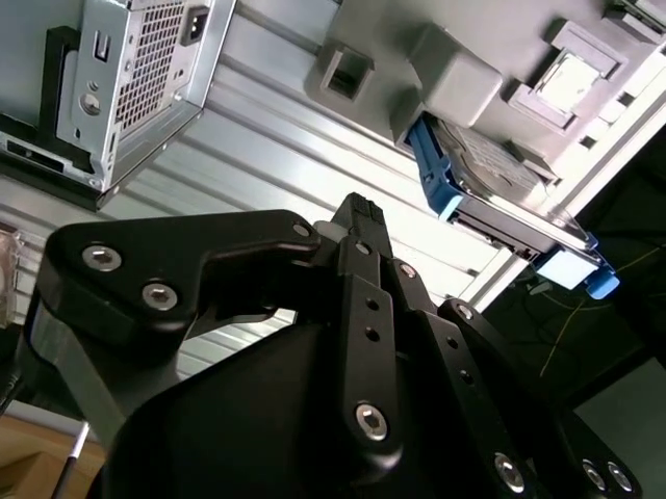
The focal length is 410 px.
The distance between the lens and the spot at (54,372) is 8 centimetres.
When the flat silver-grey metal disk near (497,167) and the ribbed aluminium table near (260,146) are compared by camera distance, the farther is the ribbed aluminium table.
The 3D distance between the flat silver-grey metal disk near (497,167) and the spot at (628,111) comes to 16 centimetres.
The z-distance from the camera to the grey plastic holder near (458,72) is 19 centimetres.
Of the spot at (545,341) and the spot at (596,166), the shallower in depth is the spot at (596,166).
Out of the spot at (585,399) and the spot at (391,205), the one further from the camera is the spot at (585,399).
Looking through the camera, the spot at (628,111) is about 33 centimetres away.
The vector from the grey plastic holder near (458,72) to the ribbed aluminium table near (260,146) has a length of 21 centimetres.
